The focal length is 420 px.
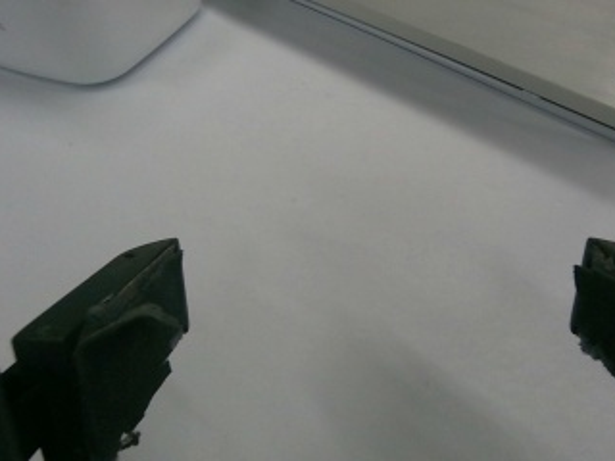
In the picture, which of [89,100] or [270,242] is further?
[89,100]

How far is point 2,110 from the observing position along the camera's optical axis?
0.228 metres

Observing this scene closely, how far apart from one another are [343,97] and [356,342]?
13.9cm

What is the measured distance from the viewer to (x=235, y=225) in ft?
0.582

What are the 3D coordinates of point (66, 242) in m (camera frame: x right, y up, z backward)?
(-0.096, -0.005, -0.176)

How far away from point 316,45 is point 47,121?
0.154 metres

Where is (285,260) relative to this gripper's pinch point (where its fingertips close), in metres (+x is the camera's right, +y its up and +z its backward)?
(-0.026, -0.005, -0.055)

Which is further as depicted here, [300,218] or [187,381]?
[300,218]

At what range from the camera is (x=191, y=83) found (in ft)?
0.782

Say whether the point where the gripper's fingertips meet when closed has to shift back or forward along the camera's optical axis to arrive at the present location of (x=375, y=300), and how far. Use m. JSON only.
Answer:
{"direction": "forward", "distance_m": 0.043}

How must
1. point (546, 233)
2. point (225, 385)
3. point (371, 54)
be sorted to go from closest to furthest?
point (225, 385) < point (546, 233) < point (371, 54)

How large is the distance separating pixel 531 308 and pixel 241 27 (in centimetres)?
23.9

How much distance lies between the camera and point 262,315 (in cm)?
15.3

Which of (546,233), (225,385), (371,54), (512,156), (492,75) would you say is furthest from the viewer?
(371,54)

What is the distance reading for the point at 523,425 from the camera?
126 millimetres

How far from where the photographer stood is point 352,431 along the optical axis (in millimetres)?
129

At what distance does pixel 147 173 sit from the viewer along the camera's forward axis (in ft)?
0.648

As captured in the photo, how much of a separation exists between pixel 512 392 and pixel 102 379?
12.3 cm

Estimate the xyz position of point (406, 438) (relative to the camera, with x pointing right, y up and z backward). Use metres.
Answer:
(0.031, -0.064, -0.126)

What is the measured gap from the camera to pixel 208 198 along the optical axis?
0.614ft

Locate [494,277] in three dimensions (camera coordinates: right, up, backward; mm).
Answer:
(73, -18, -157)

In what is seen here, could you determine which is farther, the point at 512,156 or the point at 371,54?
the point at 371,54

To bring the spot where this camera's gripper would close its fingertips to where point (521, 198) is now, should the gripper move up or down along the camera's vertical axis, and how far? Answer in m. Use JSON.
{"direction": "up", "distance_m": 0.021}

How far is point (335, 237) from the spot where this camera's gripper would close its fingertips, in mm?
61

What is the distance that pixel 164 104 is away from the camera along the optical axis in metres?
0.228

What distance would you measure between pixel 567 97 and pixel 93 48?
24.0 centimetres

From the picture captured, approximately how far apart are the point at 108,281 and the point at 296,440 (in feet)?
0.272
